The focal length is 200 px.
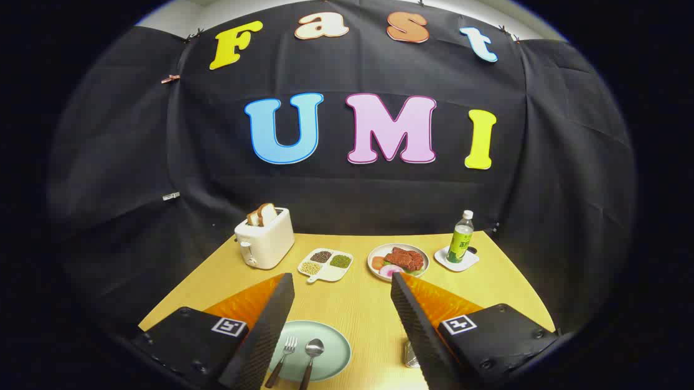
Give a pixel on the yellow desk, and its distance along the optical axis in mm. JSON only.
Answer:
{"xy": [364, 306], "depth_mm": 455}

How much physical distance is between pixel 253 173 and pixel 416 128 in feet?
2.307

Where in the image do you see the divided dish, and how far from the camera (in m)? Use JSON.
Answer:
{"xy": [325, 265], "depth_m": 0.626}

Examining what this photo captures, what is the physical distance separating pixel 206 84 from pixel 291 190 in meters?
0.742

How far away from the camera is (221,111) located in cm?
70.3

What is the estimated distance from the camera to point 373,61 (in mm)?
620

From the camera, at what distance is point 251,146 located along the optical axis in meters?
0.766

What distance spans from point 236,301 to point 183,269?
3.696ft

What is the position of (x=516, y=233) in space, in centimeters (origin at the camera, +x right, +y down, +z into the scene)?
(91.4, 23.5, 79.8)

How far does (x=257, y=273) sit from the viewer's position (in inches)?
23.06

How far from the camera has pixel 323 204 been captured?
851mm

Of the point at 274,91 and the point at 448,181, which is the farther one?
the point at 448,181

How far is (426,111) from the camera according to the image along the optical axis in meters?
0.685

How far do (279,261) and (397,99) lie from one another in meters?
0.801

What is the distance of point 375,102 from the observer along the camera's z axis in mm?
684

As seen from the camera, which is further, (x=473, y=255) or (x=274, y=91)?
(x=274, y=91)

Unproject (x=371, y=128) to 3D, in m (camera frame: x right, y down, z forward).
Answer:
(0.091, -0.285, 0.722)

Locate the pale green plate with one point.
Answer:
[333, 350]

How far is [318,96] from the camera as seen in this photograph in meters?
0.680

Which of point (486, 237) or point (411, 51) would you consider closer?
point (411, 51)
